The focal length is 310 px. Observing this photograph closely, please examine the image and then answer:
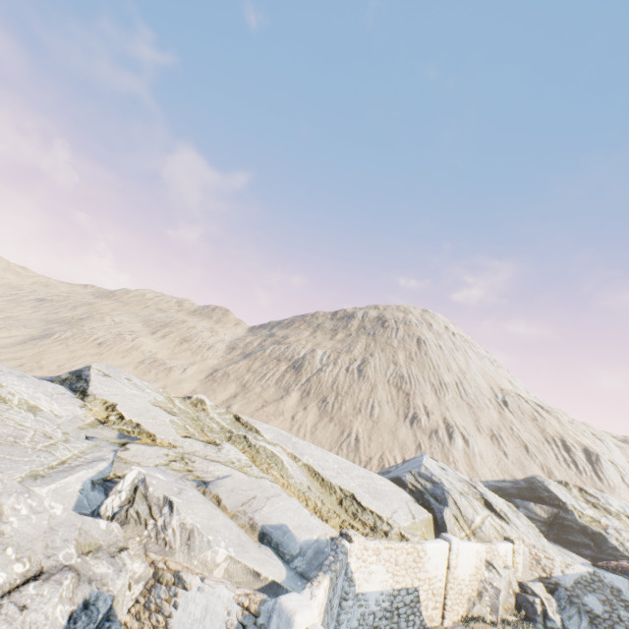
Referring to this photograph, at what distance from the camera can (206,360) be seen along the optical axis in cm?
7500

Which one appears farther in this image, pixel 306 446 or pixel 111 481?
pixel 306 446

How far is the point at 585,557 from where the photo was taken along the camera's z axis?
25.4 metres

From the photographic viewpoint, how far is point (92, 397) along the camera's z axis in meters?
14.0

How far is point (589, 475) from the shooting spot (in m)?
49.1

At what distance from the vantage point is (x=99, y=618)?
216 inches

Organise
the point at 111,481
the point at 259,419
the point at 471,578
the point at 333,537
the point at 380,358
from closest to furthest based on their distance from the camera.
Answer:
the point at 111,481, the point at 333,537, the point at 471,578, the point at 259,419, the point at 380,358

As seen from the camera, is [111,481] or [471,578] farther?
[471,578]

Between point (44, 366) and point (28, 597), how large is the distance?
2590 inches

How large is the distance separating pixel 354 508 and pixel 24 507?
14289mm

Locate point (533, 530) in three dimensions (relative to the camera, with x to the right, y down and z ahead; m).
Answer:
(15.34, 15.13, 22.06)

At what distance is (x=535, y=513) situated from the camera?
28.2 meters

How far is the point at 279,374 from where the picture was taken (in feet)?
216

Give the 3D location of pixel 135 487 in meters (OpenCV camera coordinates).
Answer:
(-4.49, 4.34, 7.87)

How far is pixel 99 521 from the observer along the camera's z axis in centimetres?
681

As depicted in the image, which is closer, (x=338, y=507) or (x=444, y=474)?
(x=338, y=507)

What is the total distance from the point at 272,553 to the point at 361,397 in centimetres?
5062

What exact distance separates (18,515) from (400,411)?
55.9m

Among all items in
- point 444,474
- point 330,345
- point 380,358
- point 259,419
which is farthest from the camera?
point 330,345

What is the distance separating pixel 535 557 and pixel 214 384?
54935mm

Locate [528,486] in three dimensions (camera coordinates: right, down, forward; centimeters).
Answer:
(2104, 1698, 3095)

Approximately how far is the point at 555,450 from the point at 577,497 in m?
29.2

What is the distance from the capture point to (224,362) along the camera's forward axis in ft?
245
